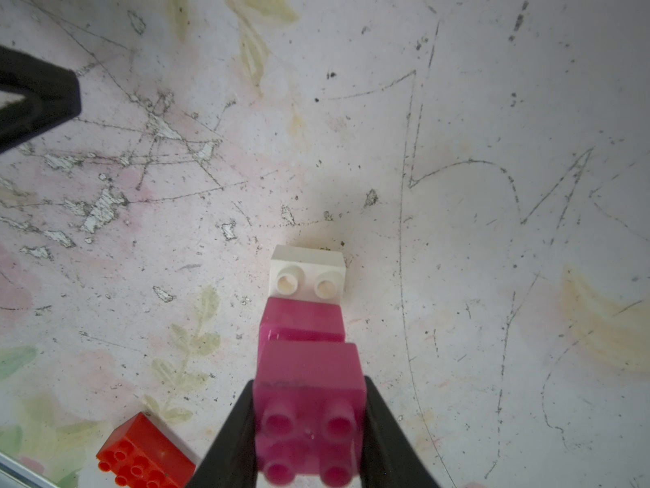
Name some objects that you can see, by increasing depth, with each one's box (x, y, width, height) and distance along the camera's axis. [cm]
white toy brick: [269, 245, 77, 60], 11.4 cm
red toy brick: [97, 413, 98, 75], 19.6 cm

